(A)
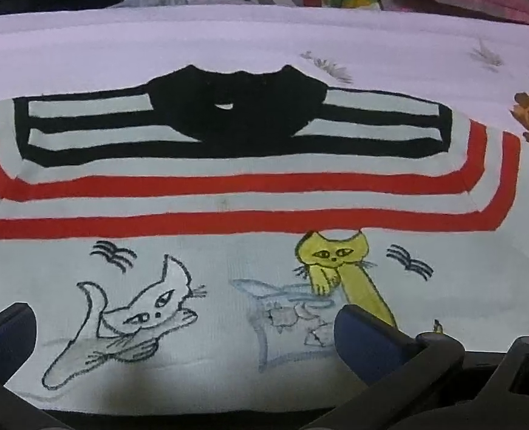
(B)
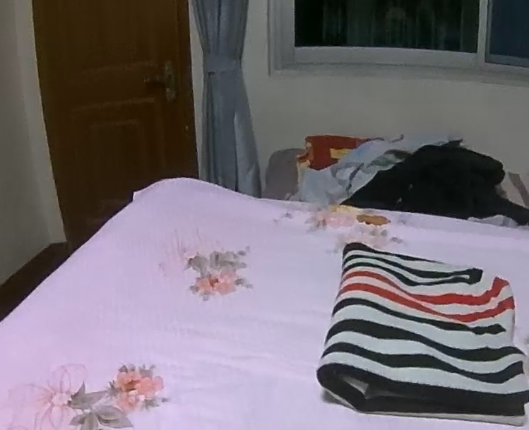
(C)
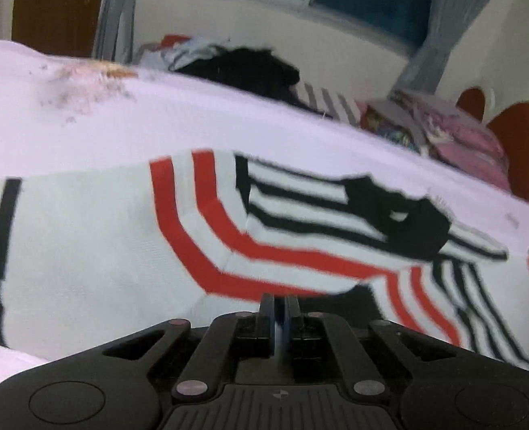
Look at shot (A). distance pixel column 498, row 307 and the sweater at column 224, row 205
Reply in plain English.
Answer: Measured in 3D, the distance from pixel column 498, row 307 to the sweater at column 224, row 205 is 20.3 cm.
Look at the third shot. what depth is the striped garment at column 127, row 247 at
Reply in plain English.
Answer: The depth at the striped garment at column 127, row 247 is 18.6 cm.
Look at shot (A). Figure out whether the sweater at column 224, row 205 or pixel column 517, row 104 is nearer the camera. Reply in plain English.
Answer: Between pixel column 517, row 104 and the sweater at column 224, row 205, the lens is nearest to the sweater at column 224, row 205.
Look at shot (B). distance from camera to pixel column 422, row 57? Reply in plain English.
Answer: From where the picture was taken, pixel column 422, row 57 is about 212.0 cm away.
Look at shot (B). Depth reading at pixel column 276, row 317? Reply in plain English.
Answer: Relative to the camera, pixel column 276, row 317 sits at a depth of 64.9 cm.
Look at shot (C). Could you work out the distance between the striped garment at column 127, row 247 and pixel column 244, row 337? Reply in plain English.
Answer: The distance of the striped garment at column 127, row 247 from pixel column 244, row 337 is about 12.7 cm.
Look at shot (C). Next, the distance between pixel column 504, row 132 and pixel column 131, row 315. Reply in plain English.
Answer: From pixel column 504, row 132 to pixel column 131, row 315 it is 176.8 cm.
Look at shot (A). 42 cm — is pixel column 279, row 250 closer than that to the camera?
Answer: yes
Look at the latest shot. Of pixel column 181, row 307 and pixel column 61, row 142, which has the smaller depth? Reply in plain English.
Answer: Looking at pixel column 181, row 307 and pixel column 61, row 142, what sits nearer the lens is pixel column 181, row 307.
